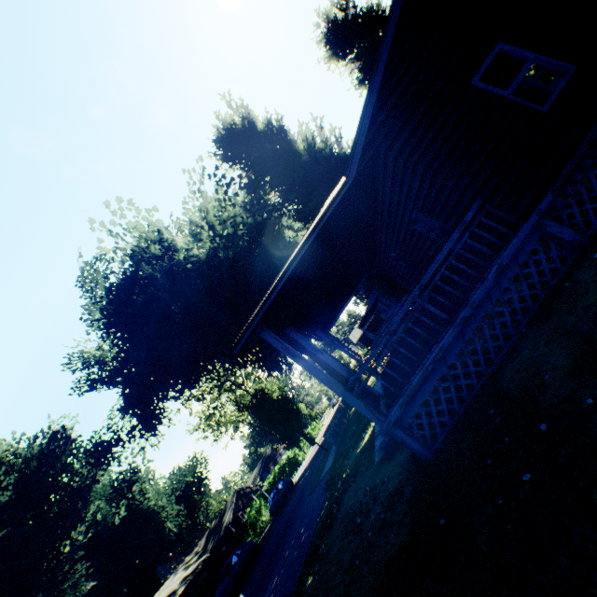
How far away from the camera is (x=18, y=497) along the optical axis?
80.6 ft

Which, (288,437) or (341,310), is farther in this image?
(288,437)

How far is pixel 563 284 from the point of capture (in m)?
5.42

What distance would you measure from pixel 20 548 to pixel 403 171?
3710 cm

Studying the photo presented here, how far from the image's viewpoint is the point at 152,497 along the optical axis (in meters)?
44.8

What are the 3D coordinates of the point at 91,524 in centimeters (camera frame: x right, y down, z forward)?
(-2862, 3133, 4134)

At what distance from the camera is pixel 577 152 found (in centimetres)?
565

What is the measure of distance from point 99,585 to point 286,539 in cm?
4210

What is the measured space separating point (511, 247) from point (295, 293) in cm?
480

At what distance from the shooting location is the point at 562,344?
169 inches

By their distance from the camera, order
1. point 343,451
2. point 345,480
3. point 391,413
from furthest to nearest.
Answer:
point 343,451
point 345,480
point 391,413

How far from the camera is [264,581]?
1341 centimetres

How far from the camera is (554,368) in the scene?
13.5 feet

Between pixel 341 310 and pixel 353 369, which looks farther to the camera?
pixel 353 369

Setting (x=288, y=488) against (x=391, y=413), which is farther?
(x=288, y=488)

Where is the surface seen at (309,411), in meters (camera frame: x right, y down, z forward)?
(2.18, 23.05, 60.72)

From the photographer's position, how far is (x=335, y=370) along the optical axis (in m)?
31.5

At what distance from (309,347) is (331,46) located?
22.1m

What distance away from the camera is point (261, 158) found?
20766 millimetres

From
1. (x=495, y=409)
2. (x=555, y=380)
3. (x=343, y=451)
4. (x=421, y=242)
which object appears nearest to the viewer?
(x=555, y=380)

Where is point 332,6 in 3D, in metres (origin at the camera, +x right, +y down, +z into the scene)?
(2.22, -19.00, 19.45)

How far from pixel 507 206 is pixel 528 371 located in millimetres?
3287

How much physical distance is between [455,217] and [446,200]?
710 millimetres
